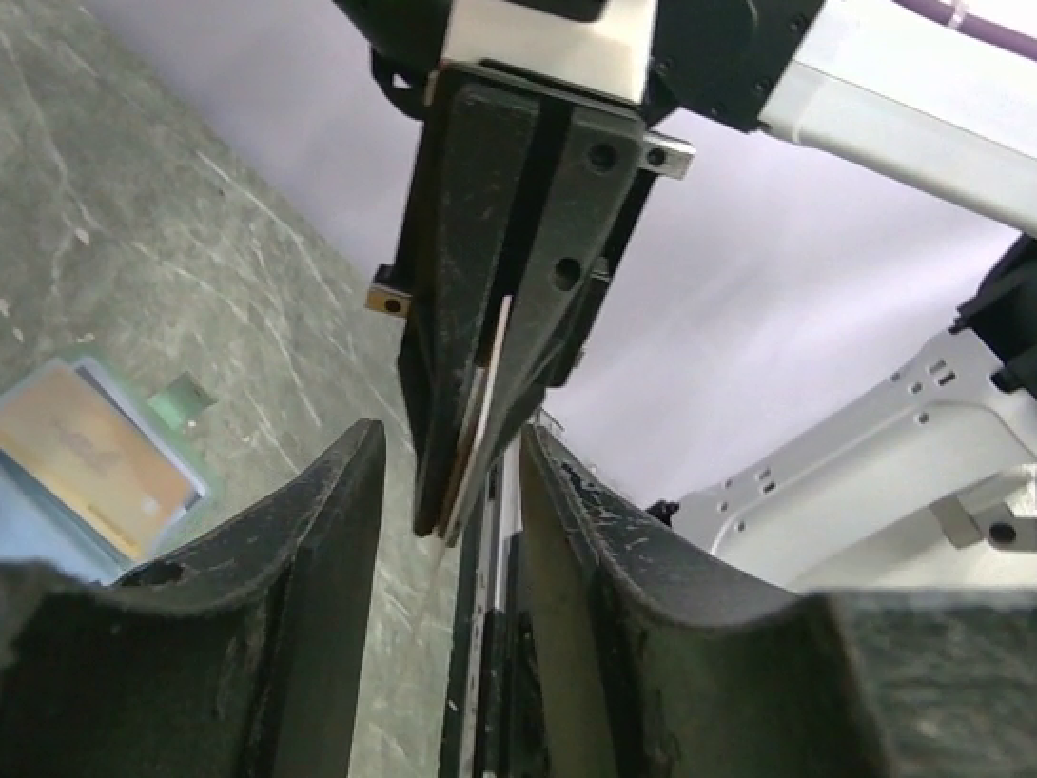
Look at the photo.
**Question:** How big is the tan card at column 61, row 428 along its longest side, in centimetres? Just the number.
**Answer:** 8.6

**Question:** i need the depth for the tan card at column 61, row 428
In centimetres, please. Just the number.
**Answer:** 32.8

